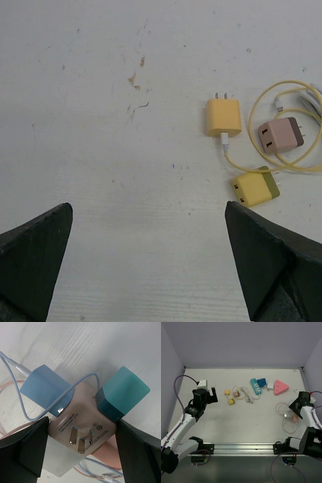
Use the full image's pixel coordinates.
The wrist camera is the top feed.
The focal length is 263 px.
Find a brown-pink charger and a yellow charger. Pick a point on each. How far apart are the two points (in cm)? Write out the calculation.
Brown-pink charger: pixel (282, 135), depth ≈ 33.0 cm
Yellow charger: pixel (255, 186), depth ≈ 31.2 cm
Difference in the image plane ≈ 7.5 cm
Depth difference = 33.0 - 31.2 = 1.8 cm
Total distance = √(difference in the image plane² + depth difference²) = √(7.5² + 1.8²) = 7.7 cm
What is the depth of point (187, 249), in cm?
31.1
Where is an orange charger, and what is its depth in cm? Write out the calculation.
Pixel: (223, 118)
Edges: (205, 117), (240, 117)
Apparent span = 240 - 205 = 35 px
True span ≈ 4.4 cm
Distance = focal length · true span / apparent span = 263 · 4.4 / 35 = 33.1 cm
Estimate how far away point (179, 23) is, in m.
0.390
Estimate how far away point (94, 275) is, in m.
0.293
